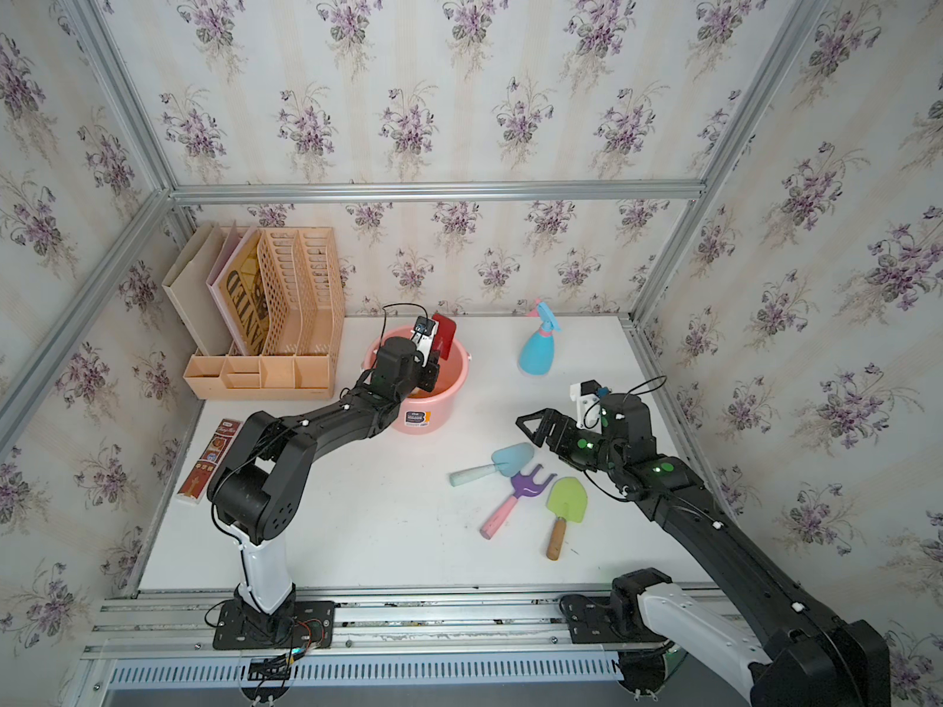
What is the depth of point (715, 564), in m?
0.487
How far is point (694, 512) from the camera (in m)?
0.519
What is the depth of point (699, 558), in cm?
50.8
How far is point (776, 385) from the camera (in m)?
0.844
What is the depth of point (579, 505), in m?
0.881
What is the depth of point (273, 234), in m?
1.072
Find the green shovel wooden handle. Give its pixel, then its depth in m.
(567, 497), 0.889 m
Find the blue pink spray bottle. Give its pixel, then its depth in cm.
(537, 359), 110.0 cm
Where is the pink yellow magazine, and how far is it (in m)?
(237, 282), 0.943 m
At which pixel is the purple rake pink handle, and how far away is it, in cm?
(521, 485), 91.0 cm
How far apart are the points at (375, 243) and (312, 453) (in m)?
0.727
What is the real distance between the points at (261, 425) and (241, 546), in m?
0.157
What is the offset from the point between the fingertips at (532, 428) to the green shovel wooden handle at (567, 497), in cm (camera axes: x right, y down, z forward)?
9.2, 15.5, 7.8
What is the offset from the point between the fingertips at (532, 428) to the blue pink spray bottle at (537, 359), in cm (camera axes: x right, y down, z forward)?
8.8, -13.0, 28.9
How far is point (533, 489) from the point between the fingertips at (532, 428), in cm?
16.1
